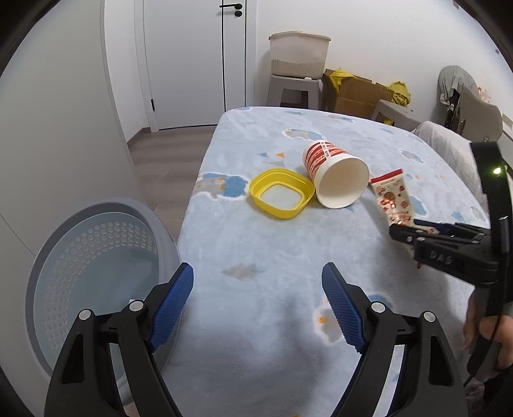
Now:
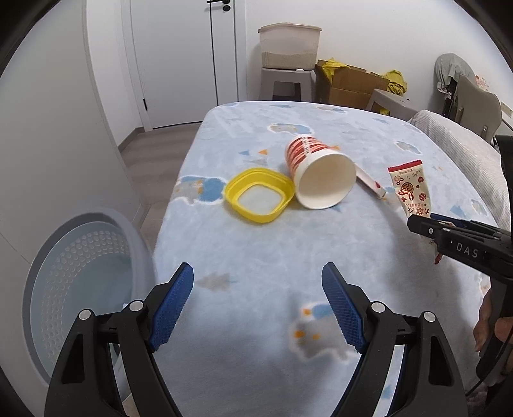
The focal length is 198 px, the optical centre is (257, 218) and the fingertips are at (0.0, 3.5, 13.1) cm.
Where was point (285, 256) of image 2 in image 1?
[307, 249]
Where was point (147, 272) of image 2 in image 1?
[174, 259]
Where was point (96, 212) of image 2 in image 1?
[113, 202]
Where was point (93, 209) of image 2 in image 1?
[108, 199]
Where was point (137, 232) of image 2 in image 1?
[160, 222]
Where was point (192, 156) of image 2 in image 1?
[212, 155]
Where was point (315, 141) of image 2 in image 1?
[333, 146]
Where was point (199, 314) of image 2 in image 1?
[228, 302]
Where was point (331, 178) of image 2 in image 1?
[347, 181]
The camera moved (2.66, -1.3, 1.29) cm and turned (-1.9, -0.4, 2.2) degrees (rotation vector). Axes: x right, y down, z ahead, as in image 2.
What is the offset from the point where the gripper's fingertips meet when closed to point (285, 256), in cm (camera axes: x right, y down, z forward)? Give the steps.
Same point in image 1: (307, 249)
Lens distortion: small
Without the rotation = (307, 249) rotated by (1.9, 0.4, -2.2) degrees = (309, 240)
Disparity in x = 309 − 285 = 24 px
Pixels from centre = 309 − 257 = 52 px
Depth = (focal length × move right − pixels from centre × move ahead) / disparity = (198 × 2.66 − 52 × 1.29) / 24 = (526.68 − 67.08) / 24 = 459.6 / 24 = 19.2 cm
Right of the camera = (x − centre x) × depth / focal length = (285 − 257) × 19.2 / 198 = 2.7 cm
Down from the camera = (y − centre y) × depth / focal length = (256 − 218) × 19.2 / 198 = 3.7 cm
From the fingertips = (right, down, depth) − fingertips = (2.7, 3.7, 19.2) − (0.0, 3.5, 13.1) = (2.7, 0.2, 6.1) cm
Between the fingers? no
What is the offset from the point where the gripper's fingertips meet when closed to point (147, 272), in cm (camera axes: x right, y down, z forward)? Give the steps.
Same point in image 1: (174, 259)
Lens distortion: too large to triangulate
Depth ≈ 15.6 cm
Right of the camera ≈ -10.0 cm
Down from the camera ≈ 4.9 cm
From the fingertips = (right, down, depth) − fingertips = (-10.0, 4.9, 15.6) − (0.0, 3.5, 13.1) = (-10.0, 1.4, 2.5) cm
Between the fingers? no
